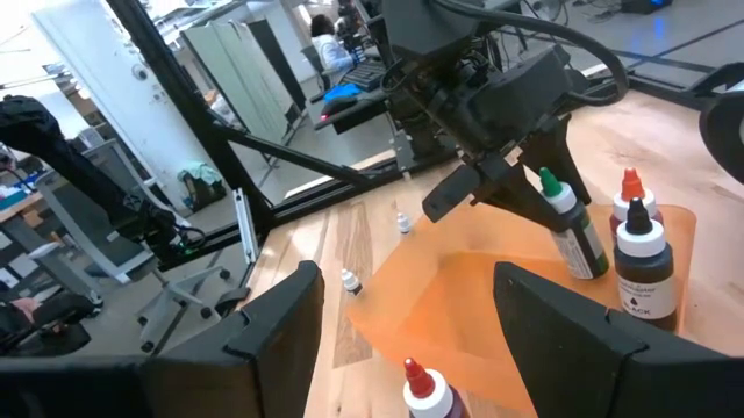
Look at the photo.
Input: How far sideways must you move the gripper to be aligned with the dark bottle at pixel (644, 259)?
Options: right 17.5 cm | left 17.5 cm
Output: right 17.5 cm
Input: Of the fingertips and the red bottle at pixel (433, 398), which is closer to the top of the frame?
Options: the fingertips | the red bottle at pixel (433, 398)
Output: the fingertips
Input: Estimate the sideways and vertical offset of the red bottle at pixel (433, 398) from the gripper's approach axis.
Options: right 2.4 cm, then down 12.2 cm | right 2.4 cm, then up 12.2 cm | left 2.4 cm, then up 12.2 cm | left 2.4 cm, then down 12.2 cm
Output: right 2.4 cm, then down 12.2 cm
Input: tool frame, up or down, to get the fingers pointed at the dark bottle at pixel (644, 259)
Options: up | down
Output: down
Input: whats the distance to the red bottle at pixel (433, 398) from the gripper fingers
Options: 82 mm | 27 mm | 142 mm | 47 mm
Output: 142 mm
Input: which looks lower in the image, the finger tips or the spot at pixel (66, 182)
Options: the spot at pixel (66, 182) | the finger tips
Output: the finger tips
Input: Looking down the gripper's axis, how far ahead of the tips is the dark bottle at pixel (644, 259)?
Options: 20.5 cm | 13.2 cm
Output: 13.2 cm
